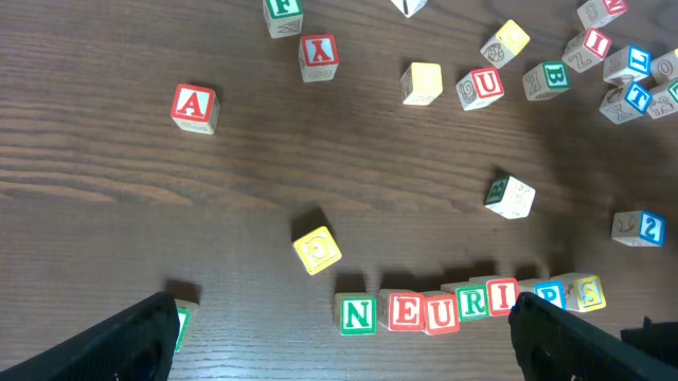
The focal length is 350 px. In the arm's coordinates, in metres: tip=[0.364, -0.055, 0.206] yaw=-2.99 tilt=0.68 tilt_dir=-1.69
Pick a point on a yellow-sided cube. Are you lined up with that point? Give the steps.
Yellow-sided cube: pixel (316, 248)
Going straight down, the gripper lands at: (287, 275)
Offset right in the image ≈ 0.020 m
Offset up in the image ≈ 0.022 m
Image right, in the arm's axes = (cos(yaw), sin(yaw)) = (cos(-2.99), sin(-2.99)) = (-0.989, -0.151)
Image up, in the arm's axes = (-sin(yaw), cos(yaw)) = (0.151, -0.989)
Move = offset right · image right + offset up · image up = 0.020 · (-0.989, -0.151) + 0.022 · (0.151, -0.989) = (-0.016, -0.025) m
Goal = tip + move = (0.364, -0.055) + (-0.016, -0.025) = (0.348, -0.080) m
Distance to move = √((-0.016)² + (-0.025)²) = 0.030 m
Lined up (within 0.02 m)? 0.030 ≥ 0.02, so no
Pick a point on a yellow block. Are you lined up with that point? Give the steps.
Yellow block: pixel (512, 35)
Going straight down, the gripper lands at: (287, 275)
Offset right in the image ≈ 0.213 m
Offset up in the image ≈ 0.238 m
Image right, in the arm's axes = (cos(yaw), sin(yaw)) = (cos(-2.99), sin(-2.99)) = (-0.989, -0.151)
Image up, in the arm's axes = (-sin(yaw), cos(yaw)) = (0.151, -0.989)
Move = offset right · image right + offset up · image up = 0.213 · (-0.989, -0.151) + 0.238 · (0.151, -0.989) = (-0.175, -0.268) m
Goal = tip + move = (0.364, -0.055) + (-0.175, -0.268) = (0.189, -0.323) m
Distance to move = √((-0.175)² + (-0.268)²) = 0.320 m
Lined up (within 0.02 m)? 0.320 ≥ 0.02, so no
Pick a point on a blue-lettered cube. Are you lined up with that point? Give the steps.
Blue-lettered cube: pixel (639, 227)
Going straight down, the gripper lands at: (287, 275)
Offset right in the image ≈ 0.345 m
Offset up in the image ≈ 0.046 m
Image right, in the arm's axes = (cos(yaw), sin(yaw)) = (cos(-2.99), sin(-2.99)) = (-0.989, -0.151)
Image up, in the arm's axes = (-sin(yaw), cos(yaw)) = (0.151, -0.989)
Move = offset right · image right + offset up · image up = 0.345 · (-0.989, -0.151) + 0.046 · (0.151, -0.989) = (-0.334, -0.098) m
Goal = tip + move = (0.364, -0.055) + (-0.334, -0.098) = (0.030, -0.153) m
Distance to move = √((-0.334)² + (-0.098)²) = 0.348 m
Lined up (within 0.02 m)? 0.348 ≥ 0.02, so no
